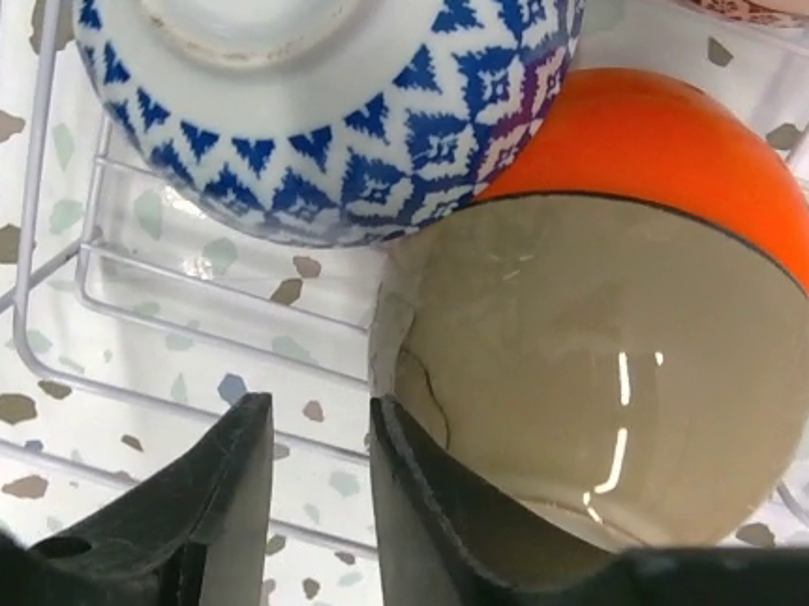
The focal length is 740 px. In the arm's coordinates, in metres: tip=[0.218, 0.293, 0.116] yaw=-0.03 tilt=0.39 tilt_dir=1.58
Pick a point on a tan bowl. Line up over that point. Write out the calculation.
Tan bowl: at (599, 351)
Going straight down, the gripper lands at: (326, 219)
Gap right in the picture ≈ 0.057 m
Gap up in the picture ≈ 0.011 m (measured parallel to the ground, though from here the point appears below the landing spot)
Picture right, in the arm's axes = (cos(yaw), sin(yaw)) = (cos(-0.03), sin(-0.03)) = (1.000, -0.030)
Picture up, in the arm's axes = (-sin(yaw), cos(yaw)) = (0.030, 1.000)
Move = gap right × picture right + gap up × picture up = 0.057 × (1.000, -0.030) + 0.011 × (0.030, 1.000) = (0.057, 0.009) m
Target = tip + move = (0.218, 0.293) + (0.057, 0.009) = (0.275, 0.302) m
Distance to move = √(0.057² + 0.009²) = 0.058 m
Lined up already (within 0.02 m)? 0.058 ≥ 0.02, so no
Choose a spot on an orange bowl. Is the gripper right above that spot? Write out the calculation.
Orange bowl: at (629, 132)
Going straight down, the gripper lands at: (326, 219)
Gap right in the picture ≈ 0.070 m
Gap up in the picture ≈ 0.045 m
Picture right, in the arm's axes = (cos(yaw), sin(yaw)) = (cos(-0.03), sin(-0.03)) = (1.000, -0.030)
Picture up, in the arm's axes = (-sin(yaw), cos(yaw)) = (0.030, 1.000)
Move = gap right × picture right + gap up × picture up = 0.070 × (1.000, -0.030) + 0.045 × (0.030, 1.000) = (0.071, 0.043) m
Target = tip + move = (0.218, 0.293) + (0.071, 0.043) = (0.289, 0.336) m
Distance to move = √(0.071² + 0.043²) = 0.083 m
Lined up (within 0.02 m)? 0.083 ≥ 0.02, so no
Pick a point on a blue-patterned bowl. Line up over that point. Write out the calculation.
Blue-patterned bowl: at (329, 42)
Going straight down, the gripper lands at: (326, 219)
Gap right in the picture ≈ 0.002 m
Gap up in the picture ≈ 0.068 m
Picture right, in the arm's axes = (cos(yaw), sin(yaw)) = (cos(-0.03), sin(-0.03)) = (1.000, -0.030)
Picture up, in the arm's axes = (-sin(yaw), cos(yaw)) = (0.030, 1.000)
Move = gap right × picture right + gap up × picture up = 0.002 × (1.000, -0.030) + 0.068 × (0.030, 1.000) = (0.004, 0.068) m
Target = tip + move = (0.218, 0.293) + (0.004, 0.068) = (0.222, 0.361) m
Distance to move = √(0.004² + 0.068²) = 0.068 m
Lined up already (within 0.02 m)? 0.068 ≥ 0.02, so no
